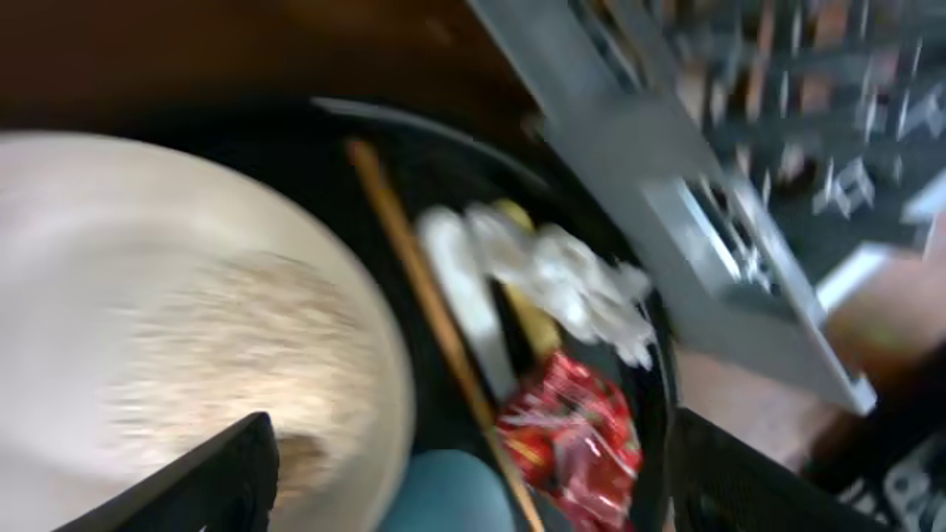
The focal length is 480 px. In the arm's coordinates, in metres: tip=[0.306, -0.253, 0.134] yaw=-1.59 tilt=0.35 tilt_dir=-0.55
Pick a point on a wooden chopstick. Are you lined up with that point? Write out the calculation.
Wooden chopstick: pixel (439, 315)
Spot straight below the gripper: (421, 295)
Offset right in the picture ≈ 0.008 m
Offset up in the picture ≈ -0.011 m
Picture right, in the arm's axes = (cos(yaw), sin(yaw)) = (cos(-1.59), sin(-1.59)) = (-0.019, -1.000)
Picture up, in the arm's axes = (-sin(yaw), cos(yaw)) = (1.000, -0.019)
Move = offset right × picture right + offset up × picture up = 0.008 × (-0.019, -1.000) + (-0.011) × (1.000, -0.019) = (-0.011, -0.008) m
Goal = tip + move = (0.306, -0.253) + (-0.011, -0.008) = (0.295, -0.261) m
Length of the move = √((-0.011)² + (-0.008)²) = 0.014 m
Lined up (within 0.02 m)? 0.014 < 0.02, so yes
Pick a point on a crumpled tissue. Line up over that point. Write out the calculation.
Crumpled tissue: pixel (569, 281)
Spot straight below the gripper: (421, 295)
Offset right in the picture ≈ 0.065 m
Offset up in the picture ≈ 0.008 m
Picture right, in the arm's axes = (cos(yaw), sin(yaw)) = (cos(-1.59), sin(-1.59)) = (-0.019, -1.000)
Picture up, in the arm's axes = (-sin(yaw), cos(yaw)) = (1.000, -0.019)
Move = offset right × picture right + offset up × picture up = 0.065 × (-0.019, -1.000) + 0.008 × (1.000, -0.019) = (0.007, -0.065) m
Goal = tip + move = (0.306, -0.253) + (0.007, -0.065) = (0.313, -0.318) m
Length of the move = √(0.007² + (-0.065)²) = 0.065 m
Lined up to begin with (within 0.02 m)? 0.065 ≥ 0.02, so no
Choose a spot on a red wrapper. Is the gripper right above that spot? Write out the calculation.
Red wrapper: pixel (569, 435)
Spot straight below the gripper: (421, 295)
Offset right in the picture ≈ 0.070 m
Offset up in the picture ≈ -0.070 m
Picture right, in the arm's axes = (cos(yaw), sin(yaw)) = (cos(-1.59), sin(-1.59)) = (-0.019, -1.000)
Picture up, in the arm's axes = (-sin(yaw), cos(yaw)) = (1.000, -0.019)
Move = offset right × picture right + offset up × picture up = 0.070 × (-0.019, -1.000) + (-0.070) × (1.000, -0.019) = (-0.071, -0.069) m
Goal = tip + move = (0.306, -0.253) + (-0.071, -0.069) = (0.235, -0.322) m
Length of the move = √((-0.071)² + (-0.069)²) = 0.099 m
Lined up (within 0.02 m)? 0.099 ≥ 0.02, so no
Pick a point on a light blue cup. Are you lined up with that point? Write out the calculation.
Light blue cup: pixel (460, 495)
Spot straight below the gripper: (421, 295)
Offset right in the picture ≈ 0.019 m
Offset up in the picture ≈ -0.106 m
Picture right, in the arm's axes = (cos(yaw), sin(yaw)) = (cos(-1.59), sin(-1.59)) = (-0.019, -1.000)
Picture up, in the arm's axes = (-sin(yaw), cos(yaw)) = (1.000, -0.019)
Move = offset right × picture right + offset up × picture up = 0.019 × (-0.019, -1.000) + (-0.106) × (1.000, -0.019) = (-0.106, -0.017) m
Goal = tip + move = (0.306, -0.253) + (-0.106, -0.017) = (0.200, -0.270) m
Length of the move = √((-0.106)² + (-0.017)²) = 0.107 m
Lined up (within 0.02 m)? 0.107 ≥ 0.02, so no
